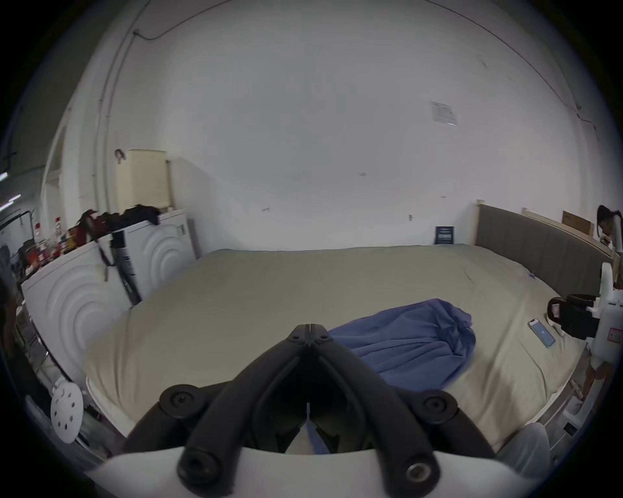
Input: For my depth test, please say which of point (x=223, y=204) and point (x=169, y=361) is the farther object.
Output: Point (x=223, y=204)
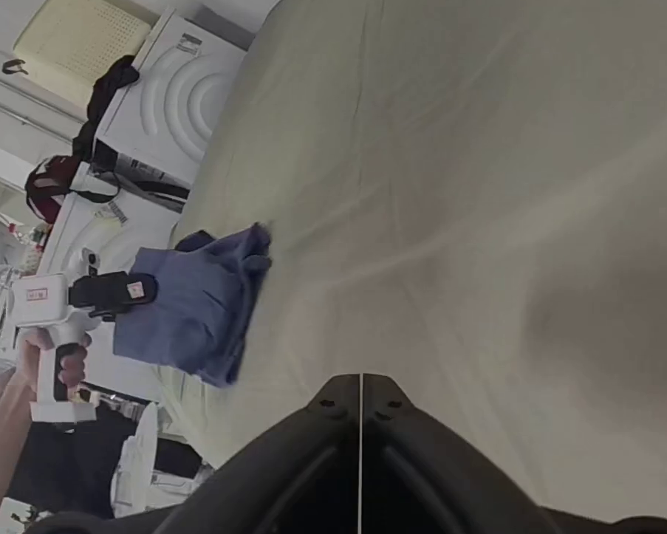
Input: For my depth test, please say which of point (x=72, y=385) and point (x=105, y=268) is the farther object.
Output: Point (x=105, y=268)
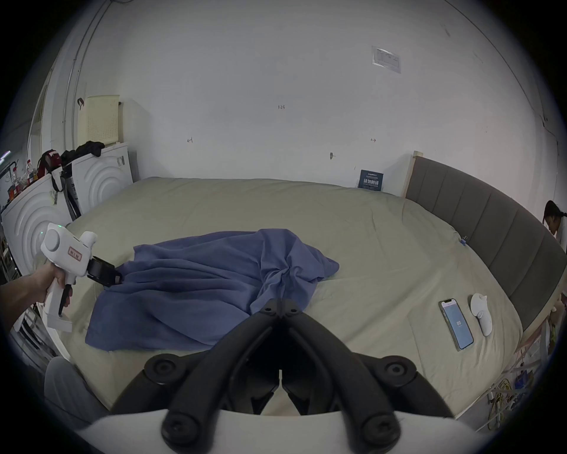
Input: For my depth test, please say which of point (x=210, y=151) and point (x=205, y=271) is the farther object.
Output: Point (x=210, y=151)
